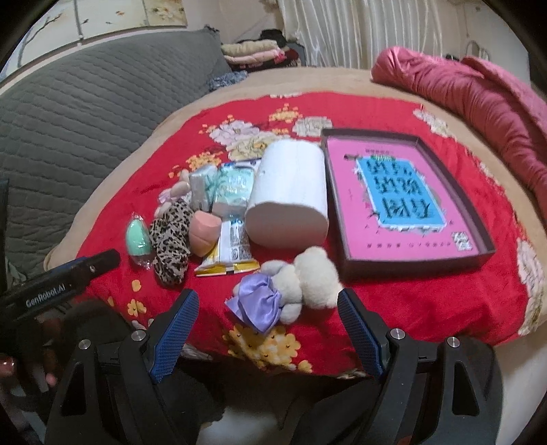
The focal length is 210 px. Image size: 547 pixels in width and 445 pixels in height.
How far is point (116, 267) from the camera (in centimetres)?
15.3

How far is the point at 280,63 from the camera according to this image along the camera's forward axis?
4.793 feet

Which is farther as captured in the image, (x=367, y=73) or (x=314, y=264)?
(x=367, y=73)

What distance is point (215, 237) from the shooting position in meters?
0.241

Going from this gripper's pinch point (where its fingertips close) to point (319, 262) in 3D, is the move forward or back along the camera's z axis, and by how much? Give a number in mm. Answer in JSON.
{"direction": "forward", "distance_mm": 59}

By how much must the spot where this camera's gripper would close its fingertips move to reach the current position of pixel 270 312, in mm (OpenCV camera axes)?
(-1, 30, 42)

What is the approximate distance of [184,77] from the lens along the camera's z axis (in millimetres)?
921

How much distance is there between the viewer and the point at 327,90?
717 mm

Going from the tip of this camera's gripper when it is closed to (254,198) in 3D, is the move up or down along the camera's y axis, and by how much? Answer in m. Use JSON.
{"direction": "up", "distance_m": 0.073}

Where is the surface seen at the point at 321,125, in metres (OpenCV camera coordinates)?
(0.128, -0.272, 0.468)

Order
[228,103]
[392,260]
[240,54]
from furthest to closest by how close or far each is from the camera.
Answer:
[240,54]
[228,103]
[392,260]

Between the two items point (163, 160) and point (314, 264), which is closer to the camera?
point (314, 264)

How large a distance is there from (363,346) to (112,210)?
47.9 centimetres

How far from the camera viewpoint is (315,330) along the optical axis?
0.187 meters

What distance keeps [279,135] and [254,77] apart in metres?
1.185

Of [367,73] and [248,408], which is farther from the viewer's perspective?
[367,73]

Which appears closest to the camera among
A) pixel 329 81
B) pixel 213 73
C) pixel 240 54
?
pixel 329 81

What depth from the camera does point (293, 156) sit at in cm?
24.1

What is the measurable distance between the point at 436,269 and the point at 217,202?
271 mm

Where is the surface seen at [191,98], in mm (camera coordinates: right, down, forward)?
(-470, -819, 1014)

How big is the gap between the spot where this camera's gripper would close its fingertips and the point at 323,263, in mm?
76

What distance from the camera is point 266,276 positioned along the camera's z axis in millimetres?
195

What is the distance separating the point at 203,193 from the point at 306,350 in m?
0.223

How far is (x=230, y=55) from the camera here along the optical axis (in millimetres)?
1379

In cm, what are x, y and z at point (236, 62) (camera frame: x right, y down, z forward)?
(-30.7, -155.5, 142.5)

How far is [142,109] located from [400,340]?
106.1 centimetres

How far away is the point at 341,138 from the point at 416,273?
0.999 feet
